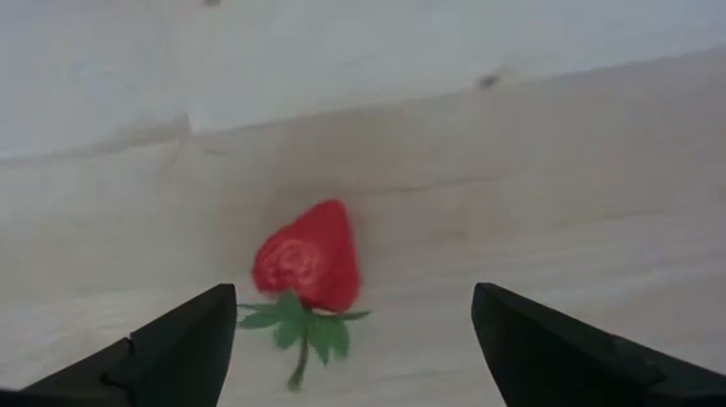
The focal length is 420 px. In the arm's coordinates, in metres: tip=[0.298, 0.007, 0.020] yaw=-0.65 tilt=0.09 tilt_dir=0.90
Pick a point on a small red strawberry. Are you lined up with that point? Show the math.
Small red strawberry: at (307, 255)
Spot straight below the gripper: (355, 288)
Offset right in the picture ~ -0.013 m
Offset up in the picture ~ 0.013 m
Picture right, in the arm's axes = (cos(yaw), sin(yaw)) = (cos(-0.65), sin(-0.65)) = (0.796, -0.605)
Picture up, in the arm's axes = (-sin(yaw), cos(yaw)) = (0.605, 0.796)
Move = offset right * picture right + offset up * picture up = -0.013 * (0.796, -0.605) + 0.013 * (0.605, 0.796) = (-0.002, 0.018) m
Target = tip + move = (0.298, 0.007) + (-0.002, 0.018) = (0.296, 0.025) m
Distance to move = sqrt((-0.002)**2 + 0.018**2) = 0.018 m
Lined up (within 0.02 m)? 0.018 < 0.02, so yes
